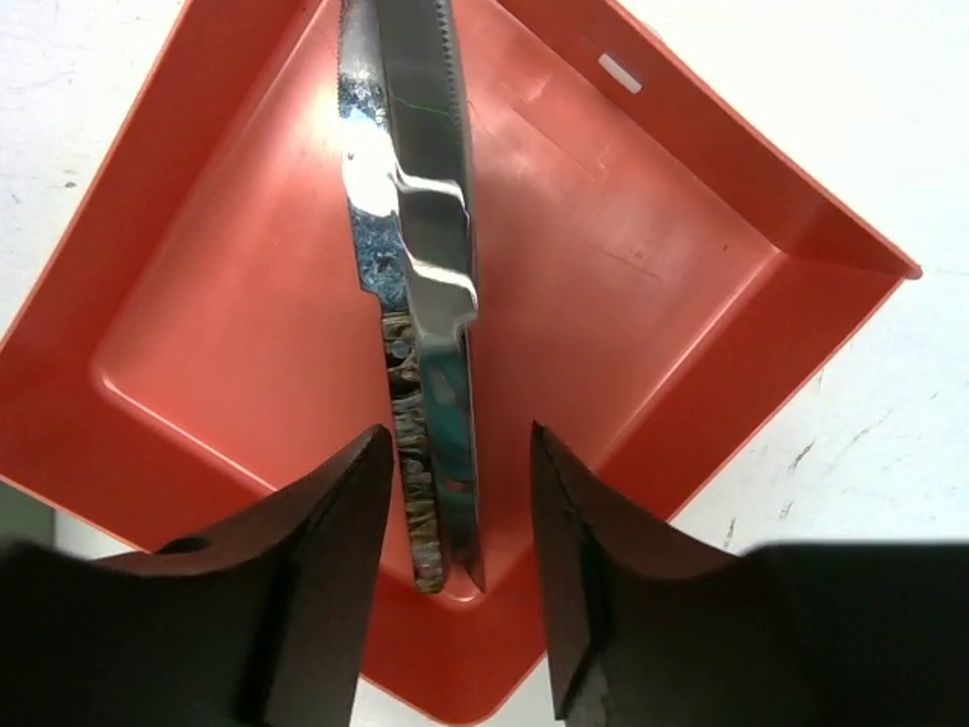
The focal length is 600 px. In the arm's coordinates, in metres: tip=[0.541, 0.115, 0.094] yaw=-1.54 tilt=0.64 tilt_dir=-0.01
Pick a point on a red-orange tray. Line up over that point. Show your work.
Red-orange tray: at (193, 356)
Spot straight below the gripper: (462, 368)
Error right in the image ≈ -0.099 m
Error up in the image ≈ 0.005 m
Image right, in the arm's axes = (cos(yaw), sin(yaw)) = (cos(-1.54), sin(-1.54)) = (0.031, -1.000)
Image up, in the arm's axes = (-sin(yaw), cos(yaw)) = (1.000, 0.031)
Move = error right × image right + error up × image up = -0.099 × (0.031, -1.000) + 0.005 × (1.000, 0.031) = (0.002, 0.099) m
Target = tip + move = (0.541, 0.115) + (0.002, 0.099) = (0.543, 0.214) m
Distance to move = √(0.002² + 0.099²) = 0.099 m
Lined up already (within 0.02 m)? 0.099 ≥ 0.02, so no
